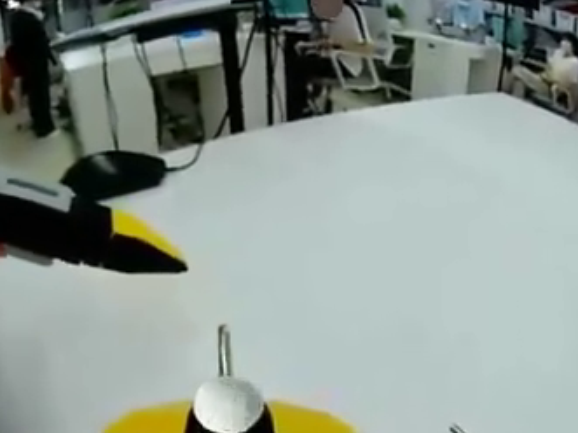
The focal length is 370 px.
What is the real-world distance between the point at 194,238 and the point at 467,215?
23.6 cm

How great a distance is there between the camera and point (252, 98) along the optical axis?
192.9cm

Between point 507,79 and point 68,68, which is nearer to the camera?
point 68,68

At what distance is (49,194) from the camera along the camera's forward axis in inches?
5.87

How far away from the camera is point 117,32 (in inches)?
14.37

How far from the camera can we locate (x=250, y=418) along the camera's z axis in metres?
0.09

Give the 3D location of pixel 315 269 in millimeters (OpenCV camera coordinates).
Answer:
(18, 35, 242)

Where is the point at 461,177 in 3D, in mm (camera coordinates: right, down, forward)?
(192, -45, 375)

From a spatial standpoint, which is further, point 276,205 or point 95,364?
point 276,205

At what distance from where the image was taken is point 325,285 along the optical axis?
230mm

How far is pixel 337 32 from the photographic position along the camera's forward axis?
1996 mm

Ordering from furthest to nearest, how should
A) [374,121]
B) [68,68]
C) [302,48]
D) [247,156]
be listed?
[302,48] > [68,68] > [374,121] > [247,156]

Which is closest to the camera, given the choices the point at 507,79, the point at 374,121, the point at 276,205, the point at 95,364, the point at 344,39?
the point at 95,364

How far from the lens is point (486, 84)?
3.21 m

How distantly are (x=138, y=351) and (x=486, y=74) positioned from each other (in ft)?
12.99

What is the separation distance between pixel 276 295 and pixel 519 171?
372 millimetres

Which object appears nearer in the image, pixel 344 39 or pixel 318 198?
pixel 318 198

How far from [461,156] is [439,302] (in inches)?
10.94

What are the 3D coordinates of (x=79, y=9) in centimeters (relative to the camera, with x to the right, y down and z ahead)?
(-258.6, -282.2, 374.7)

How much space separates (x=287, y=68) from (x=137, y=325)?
7.267 ft

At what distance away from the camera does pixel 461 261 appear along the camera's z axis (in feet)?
0.83

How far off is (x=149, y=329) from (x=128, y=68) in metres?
1.70

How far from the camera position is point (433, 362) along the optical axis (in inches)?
7.03
